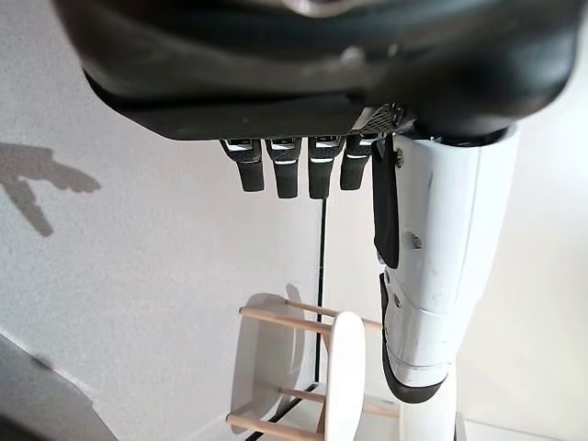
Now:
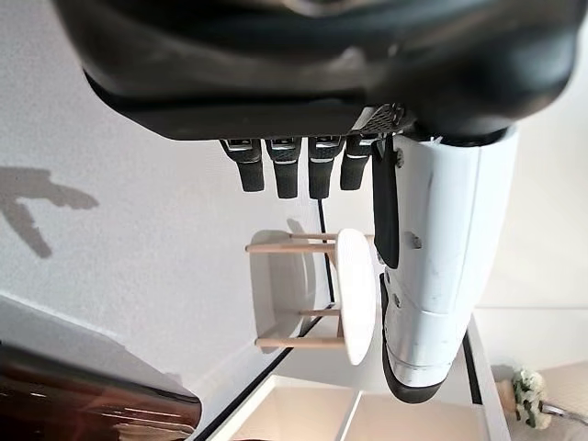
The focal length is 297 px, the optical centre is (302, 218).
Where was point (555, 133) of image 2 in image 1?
[559, 253]
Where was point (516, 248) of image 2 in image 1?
[515, 363]
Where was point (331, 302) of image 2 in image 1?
[315, 382]
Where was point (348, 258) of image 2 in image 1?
[342, 344]
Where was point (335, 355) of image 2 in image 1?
out of view
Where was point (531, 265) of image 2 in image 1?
[529, 385]
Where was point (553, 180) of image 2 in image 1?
[556, 299]
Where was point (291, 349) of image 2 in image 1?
[261, 435]
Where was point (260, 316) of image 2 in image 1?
[238, 388]
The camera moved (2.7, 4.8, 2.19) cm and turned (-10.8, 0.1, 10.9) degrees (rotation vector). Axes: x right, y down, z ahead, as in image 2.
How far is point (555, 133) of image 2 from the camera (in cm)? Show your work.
In image 1: (559, 253)
Lens distortion: small
Without the rotation = (559, 253) rotated by (10.8, -0.1, -10.9) degrees = (558, 147)
Disparity in y = 147 − 133 = 14 px
Pixels from centre = 147 − 218 = -71 px
Depth = (focal length × move down − pixels from centre × move ahead) ÷ disparity = (297 × 4.8 − (-71) × 2.19) ÷ 14 = (1425.6 − (-155.49)) ÷ 14 = 1581.09 ÷ 14 = 112.9 cm
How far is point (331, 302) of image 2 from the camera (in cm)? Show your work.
In image 1: (315, 382)
Lens distortion: small
Without the rotation = (315, 382) rotated by (10.8, -0.1, -10.9) degrees = (337, 311)
Disparity in y = 311 − 302 = 9 px, too small to triangulate
Estimated depth ≈ 163.9 cm
